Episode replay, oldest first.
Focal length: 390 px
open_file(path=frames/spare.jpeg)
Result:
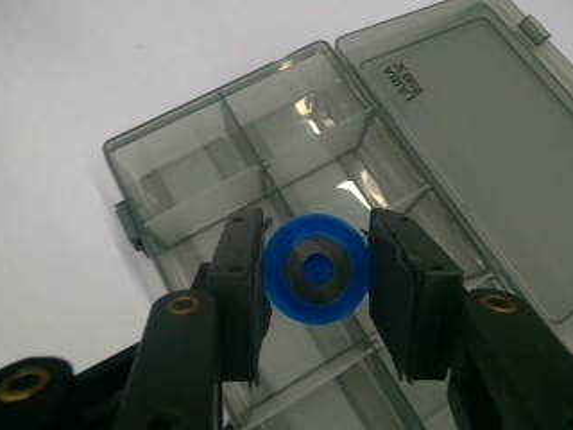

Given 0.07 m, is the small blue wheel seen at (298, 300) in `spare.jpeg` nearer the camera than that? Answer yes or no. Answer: no
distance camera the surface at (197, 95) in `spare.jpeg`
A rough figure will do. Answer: 0.25 m
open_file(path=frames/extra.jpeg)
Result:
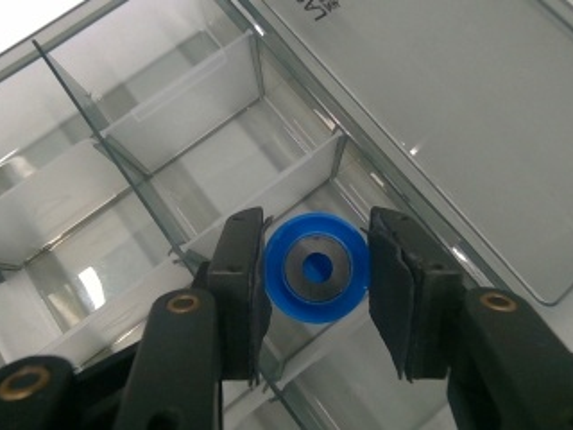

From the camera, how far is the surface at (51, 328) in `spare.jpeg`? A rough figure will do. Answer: 0.20 m
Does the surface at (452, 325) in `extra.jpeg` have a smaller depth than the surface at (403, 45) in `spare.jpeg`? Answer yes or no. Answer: yes
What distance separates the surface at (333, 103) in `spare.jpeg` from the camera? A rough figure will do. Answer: 0.24 m
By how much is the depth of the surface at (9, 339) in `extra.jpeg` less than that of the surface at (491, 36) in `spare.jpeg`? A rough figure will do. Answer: 0.10 m
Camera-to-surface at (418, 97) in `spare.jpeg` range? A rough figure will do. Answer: 0.23 m
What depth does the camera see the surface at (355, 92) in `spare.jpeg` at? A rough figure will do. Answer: 0.21 m
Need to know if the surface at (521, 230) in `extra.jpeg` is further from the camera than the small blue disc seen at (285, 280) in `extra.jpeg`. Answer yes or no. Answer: yes
